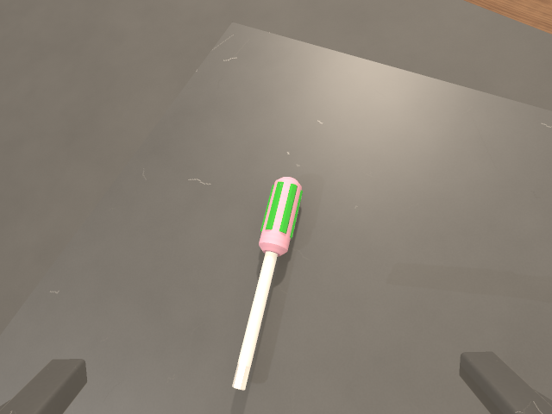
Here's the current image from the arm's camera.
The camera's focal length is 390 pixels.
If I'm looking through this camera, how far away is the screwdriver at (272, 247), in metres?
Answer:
0.19 metres
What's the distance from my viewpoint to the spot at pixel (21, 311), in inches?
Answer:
9 inches
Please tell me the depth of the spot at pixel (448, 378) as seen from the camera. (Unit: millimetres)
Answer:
169 millimetres
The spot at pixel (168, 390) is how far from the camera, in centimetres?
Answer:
19 centimetres
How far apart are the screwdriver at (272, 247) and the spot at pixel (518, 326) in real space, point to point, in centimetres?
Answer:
12 centimetres
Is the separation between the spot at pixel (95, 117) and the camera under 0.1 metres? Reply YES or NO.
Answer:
NO
